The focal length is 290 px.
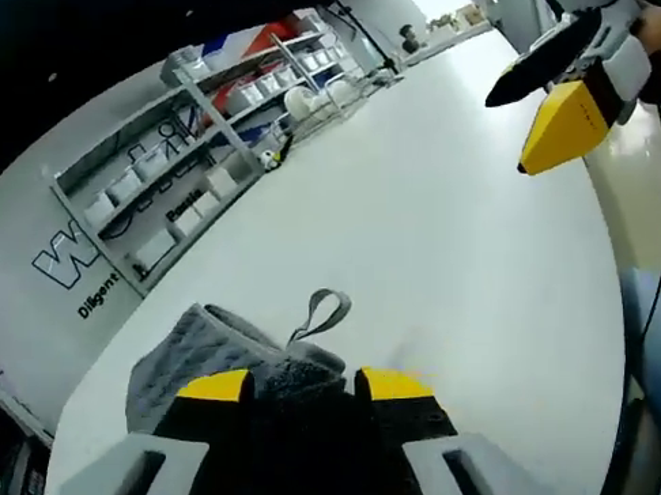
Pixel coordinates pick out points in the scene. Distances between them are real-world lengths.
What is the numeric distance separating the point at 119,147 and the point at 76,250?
1.084 metres

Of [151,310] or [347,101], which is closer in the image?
[151,310]

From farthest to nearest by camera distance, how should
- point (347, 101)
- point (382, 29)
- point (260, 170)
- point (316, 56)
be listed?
point (382, 29), point (316, 56), point (260, 170), point (347, 101)

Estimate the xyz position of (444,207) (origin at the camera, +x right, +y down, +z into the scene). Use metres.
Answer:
(0.102, -0.035, 0.243)

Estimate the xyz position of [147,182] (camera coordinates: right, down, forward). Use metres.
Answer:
(-1.468, -0.528, 1.955)

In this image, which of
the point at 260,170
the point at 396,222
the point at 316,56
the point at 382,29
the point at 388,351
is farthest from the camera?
the point at 382,29

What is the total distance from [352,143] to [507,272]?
1.929 feet

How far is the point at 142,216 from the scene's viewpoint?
2.343 meters

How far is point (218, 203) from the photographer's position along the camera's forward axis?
101.08 inches

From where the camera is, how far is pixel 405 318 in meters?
0.177

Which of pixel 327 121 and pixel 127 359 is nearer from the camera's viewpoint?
pixel 127 359

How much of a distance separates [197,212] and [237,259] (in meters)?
2.195

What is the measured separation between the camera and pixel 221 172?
2.588m

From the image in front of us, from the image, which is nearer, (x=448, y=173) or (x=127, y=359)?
(x=448, y=173)

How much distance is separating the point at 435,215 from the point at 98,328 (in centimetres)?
282.0

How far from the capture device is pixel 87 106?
1.964 metres

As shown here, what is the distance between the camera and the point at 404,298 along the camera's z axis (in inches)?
7.58

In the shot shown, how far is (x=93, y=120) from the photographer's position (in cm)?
201.6

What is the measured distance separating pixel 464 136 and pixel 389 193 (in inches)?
5.13

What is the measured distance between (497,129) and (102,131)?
3283mm

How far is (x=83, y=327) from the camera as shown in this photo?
178.8 centimetres

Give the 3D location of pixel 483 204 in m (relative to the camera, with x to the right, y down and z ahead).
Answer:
(0.125, -0.034, 0.210)

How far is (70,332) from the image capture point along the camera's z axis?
1.674 meters
